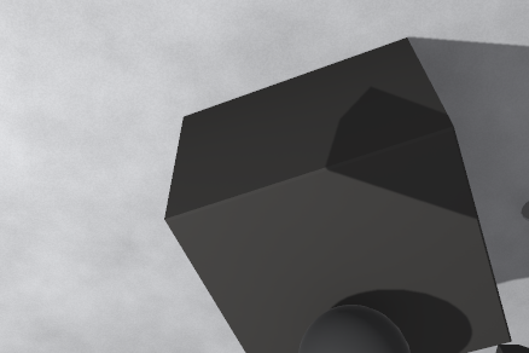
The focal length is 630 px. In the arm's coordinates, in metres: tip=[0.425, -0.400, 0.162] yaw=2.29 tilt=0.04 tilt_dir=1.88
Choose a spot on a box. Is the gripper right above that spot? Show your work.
Box: pixel (336, 208)
Spot straight below the gripper: (237, 31)
Gap right in the image: about 0.033 m
Gap up in the image: about -0.033 m
Image right, in the arm's axes = (cos(yaw), sin(yaw)) = (cos(2.29), sin(2.29)) = (-0.659, 0.752)
Image up, in the arm's axes = (-sin(yaw), cos(yaw)) = (-0.752, -0.659)
Move = gap right * image right + gap up * image up = 0.033 * (-0.659, 0.752) + (-0.033) * (-0.752, -0.659) = (0.003, 0.047) m
Target = tip + move = (0.425, -0.400) + (0.003, 0.047) = (0.428, -0.353) m
Length of the move = sqrt(0.003^2 + 0.047^2) = 0.047 m
Lined up (within 0.02 m)? 0.047 >= 0.02, so no
